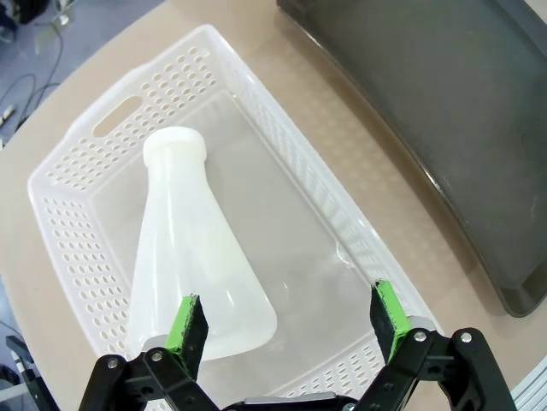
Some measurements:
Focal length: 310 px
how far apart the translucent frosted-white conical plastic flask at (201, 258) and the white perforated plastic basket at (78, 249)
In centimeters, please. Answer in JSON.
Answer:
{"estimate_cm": 11.0}
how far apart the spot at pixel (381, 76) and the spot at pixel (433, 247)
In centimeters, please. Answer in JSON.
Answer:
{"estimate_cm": 16.0}
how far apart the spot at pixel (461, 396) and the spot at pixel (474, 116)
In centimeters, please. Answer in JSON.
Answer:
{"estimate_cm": 26.3}
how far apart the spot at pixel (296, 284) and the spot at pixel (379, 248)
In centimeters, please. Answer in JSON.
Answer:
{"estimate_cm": 9.2}
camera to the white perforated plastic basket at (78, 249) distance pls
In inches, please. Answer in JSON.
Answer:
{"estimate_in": 9.1}
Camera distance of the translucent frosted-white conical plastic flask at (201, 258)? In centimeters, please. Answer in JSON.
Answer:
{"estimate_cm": 23.9}
